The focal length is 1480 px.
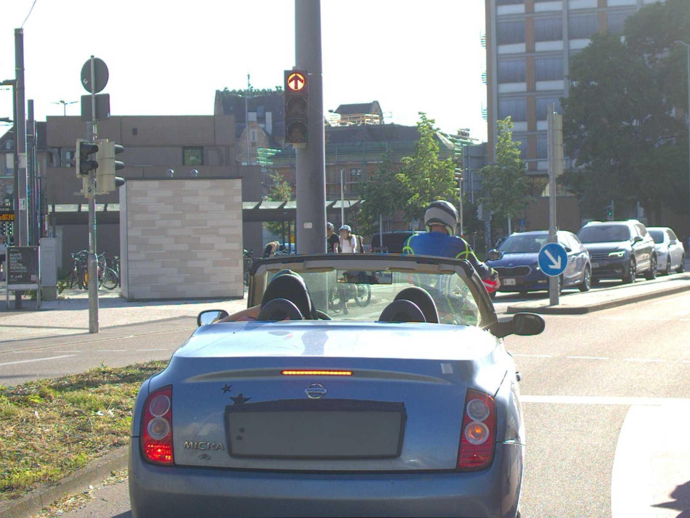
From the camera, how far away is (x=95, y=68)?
24.8 meters

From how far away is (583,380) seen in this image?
15.1m

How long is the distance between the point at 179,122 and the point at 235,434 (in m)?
67.2

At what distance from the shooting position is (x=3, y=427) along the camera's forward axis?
34.5ft

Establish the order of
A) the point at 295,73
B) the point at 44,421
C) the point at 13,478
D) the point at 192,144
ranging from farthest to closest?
1. the point at 192,144
2. the point at 295,73
3. the point at 44,421
4. the point at 13,478

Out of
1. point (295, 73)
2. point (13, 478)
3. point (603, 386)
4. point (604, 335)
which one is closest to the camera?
point (13, 478)

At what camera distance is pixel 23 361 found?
1903 cm

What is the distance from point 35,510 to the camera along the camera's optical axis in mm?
7734

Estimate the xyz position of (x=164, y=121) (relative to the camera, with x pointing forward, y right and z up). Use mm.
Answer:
(72145, -8822, 6654)

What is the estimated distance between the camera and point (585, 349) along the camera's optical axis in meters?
18.9

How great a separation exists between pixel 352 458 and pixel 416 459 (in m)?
0.26

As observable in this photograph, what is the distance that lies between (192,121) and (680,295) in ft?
143

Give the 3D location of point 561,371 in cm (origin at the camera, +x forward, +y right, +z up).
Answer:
(1600, 235, -121)

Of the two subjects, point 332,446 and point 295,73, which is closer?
point 332,446

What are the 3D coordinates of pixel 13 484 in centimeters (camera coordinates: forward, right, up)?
(833, -186, -126)

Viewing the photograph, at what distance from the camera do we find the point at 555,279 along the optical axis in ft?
105

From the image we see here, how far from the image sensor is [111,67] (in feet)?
81.2

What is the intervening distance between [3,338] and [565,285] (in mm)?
13290

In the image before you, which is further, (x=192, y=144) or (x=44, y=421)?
(x=192, y=144)

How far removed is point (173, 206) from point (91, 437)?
24.6 metres

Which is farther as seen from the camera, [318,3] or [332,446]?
[318,3]

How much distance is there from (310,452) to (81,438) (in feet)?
15.4

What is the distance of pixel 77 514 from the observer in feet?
26.4
